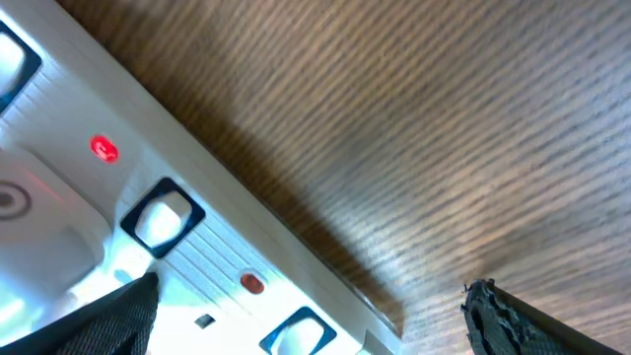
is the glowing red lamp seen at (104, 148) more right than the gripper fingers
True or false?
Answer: false
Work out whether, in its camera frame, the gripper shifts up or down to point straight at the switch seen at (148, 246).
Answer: up
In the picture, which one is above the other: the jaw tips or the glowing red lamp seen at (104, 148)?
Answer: the glowing red lamp seen at (104, 148)
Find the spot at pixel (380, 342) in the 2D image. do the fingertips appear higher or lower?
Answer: higher
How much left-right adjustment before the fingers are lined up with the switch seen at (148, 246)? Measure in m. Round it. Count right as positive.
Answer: -0.05
